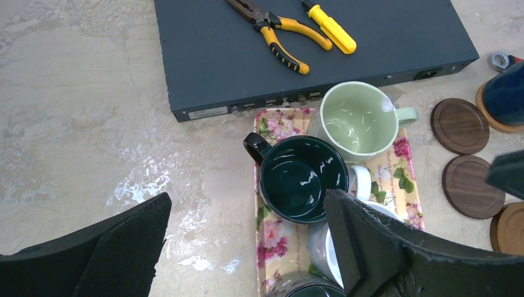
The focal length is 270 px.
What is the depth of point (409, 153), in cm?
36.0
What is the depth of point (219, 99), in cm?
32.6
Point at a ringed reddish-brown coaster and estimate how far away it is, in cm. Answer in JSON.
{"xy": [475, 198], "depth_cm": 36.2}
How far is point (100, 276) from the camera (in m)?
0.082
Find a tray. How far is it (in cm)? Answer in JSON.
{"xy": [280, 123], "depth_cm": 36.8}
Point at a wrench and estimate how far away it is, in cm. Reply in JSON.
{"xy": [501, 60], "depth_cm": 43.5}
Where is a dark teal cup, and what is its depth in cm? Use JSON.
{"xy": [303, 166], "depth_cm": 33.3}
